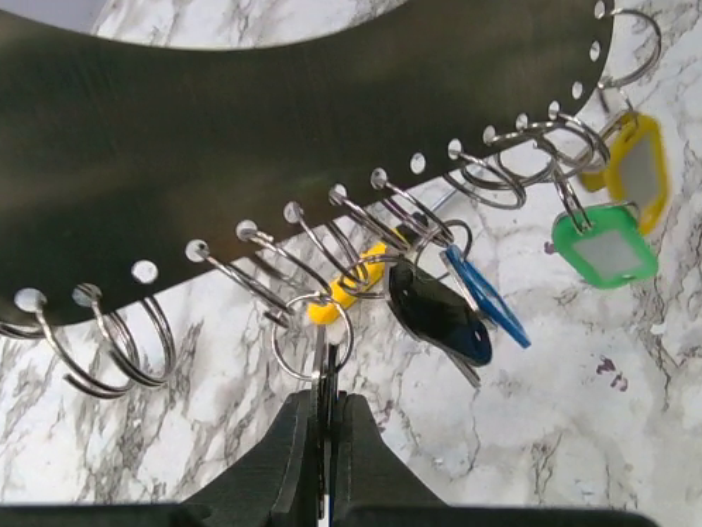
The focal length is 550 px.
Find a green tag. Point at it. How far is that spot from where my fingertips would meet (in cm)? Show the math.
Where the fingertips would meet: pixel (330, 406), depth ~ 14.9 cm
Green tag: pixel (609, 252), depth ~ 15.4 cm
Ahead = object depth - fingertip depth = 15.4 - 14.9 = 0.5 cm
Right of the fingertips ~ 7.8 cm
Down from the fingertips ~ -4.2 cm
Distance = sqrt(ahead**2 + right**2 + down**2) = sqrt(0.5**2 + 7.8**2 + (-4.2)**2) = 8.9 cm
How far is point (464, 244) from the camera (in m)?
0.358
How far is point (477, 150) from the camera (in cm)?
12.4
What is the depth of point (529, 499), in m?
0.296
